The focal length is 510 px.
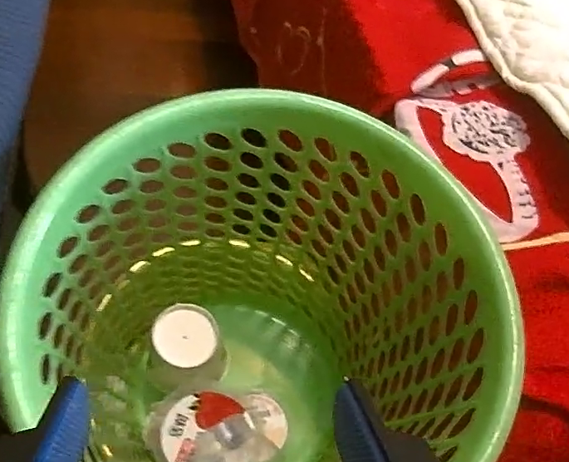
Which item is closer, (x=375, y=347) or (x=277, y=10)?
(x=375, y=347)

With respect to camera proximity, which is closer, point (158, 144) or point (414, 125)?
point (158, 144)

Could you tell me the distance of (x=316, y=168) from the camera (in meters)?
0.343

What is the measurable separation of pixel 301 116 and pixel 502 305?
16.0 cm

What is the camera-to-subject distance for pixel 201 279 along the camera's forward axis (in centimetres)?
44.4

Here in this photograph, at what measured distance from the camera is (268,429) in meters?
0.398

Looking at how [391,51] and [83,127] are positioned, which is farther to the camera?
[83,127]

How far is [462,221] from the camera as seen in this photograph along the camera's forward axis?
11.34 inches

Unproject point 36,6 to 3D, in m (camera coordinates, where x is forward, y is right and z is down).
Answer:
(0.356, -0.196, -0.189)

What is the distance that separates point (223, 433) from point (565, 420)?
0.829 ft

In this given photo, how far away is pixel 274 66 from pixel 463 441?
519 mm

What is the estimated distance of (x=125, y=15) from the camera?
1.037 meters

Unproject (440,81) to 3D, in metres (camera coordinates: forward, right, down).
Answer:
(0.372, 0.122, -0.114)

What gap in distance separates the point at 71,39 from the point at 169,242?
795 millimetres

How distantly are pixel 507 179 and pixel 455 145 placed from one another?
0.150 feet

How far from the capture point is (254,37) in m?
0.724

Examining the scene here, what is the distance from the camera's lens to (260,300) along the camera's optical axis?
1.570 ft

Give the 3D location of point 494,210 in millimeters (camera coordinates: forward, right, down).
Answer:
(312, 136, -14)

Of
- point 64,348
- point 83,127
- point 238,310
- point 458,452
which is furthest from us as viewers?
point 83,127

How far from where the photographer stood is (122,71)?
0.939m

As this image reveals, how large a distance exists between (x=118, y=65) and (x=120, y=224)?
2.448 feet

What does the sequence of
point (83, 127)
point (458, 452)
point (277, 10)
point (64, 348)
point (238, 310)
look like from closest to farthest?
1. point (458, 452)
2. point (64, 348)
3. point (238, 310)
4. point (277, 10)
5. point (83, 127)

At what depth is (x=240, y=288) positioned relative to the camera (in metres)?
0.466
